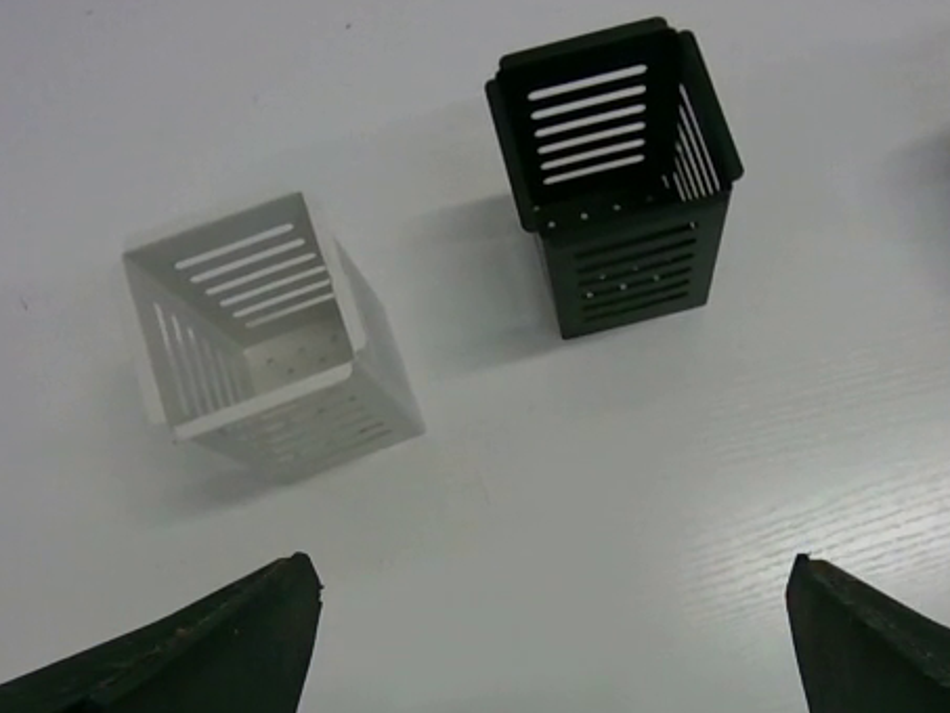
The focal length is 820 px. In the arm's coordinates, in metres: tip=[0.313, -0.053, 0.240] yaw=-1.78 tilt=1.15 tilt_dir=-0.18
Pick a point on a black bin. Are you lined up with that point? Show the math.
Black bin: pixel (611, 170)
Where the gripper would land if it went straight down: (600, 654)
Offset right in the picture ≈ 0.008 m
Offset up in the picture ≈ 0.231 m
Picture right, in the arm's axes = (cos(yaw), sin(yaw)) = (cos(-1.78), sin(-1.78)) = (-0.208, -0.978)
Picture up, in the arm's axes = (-sin(yaw), cos(yaw)) = (0.978, -0.208)
Move = offset right · picture right + offset up · picture up = 0.008 · (-0.208, -0.978) + 0.231 · (0.978, -0.208) = (0.224, -0.056) m
New position = tip + move = (0.313, -0.053) + (0.224, -0.056) = (0.537, -0.109) m
Length of the move = √(0.224² + (-0.056)²) = 0.231 m
Lined up (within 0.02 m)? 0.231 ≥ 0.02, so no
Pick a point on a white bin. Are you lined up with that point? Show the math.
White bin: pixel (265, 338)
Where the gripper would land if it went straight down: (600, 654)
Offset right in the picture ≈ -0.167 m
Offset up in the picture ≈ 0.155 m
Picture right, in the arm's axes = (cos(yaw), sin(yaw)) = (cos(-1.78), sin(-1.78)) = (-0.208, -0.978)
Picture up, in the arm's axes = (-sin(yaw), cos(yaw)) = (0.978, -0.208)
Move = offset right · picture right + offset up · picture up = -0.167 · (-0.208, -0.978) + 0.155 · (0.978, -0.208) = (0.186, 0.131) m
New position = tip + move = (0.313, -0.053) + (0.186, 0.131) = (0.499, 0.078) m
Length of the move = √(0.186² + 0.131²) = 0.228 m
Lined up (within 0.02 m)? 0.228 ≥ 0.02, so no
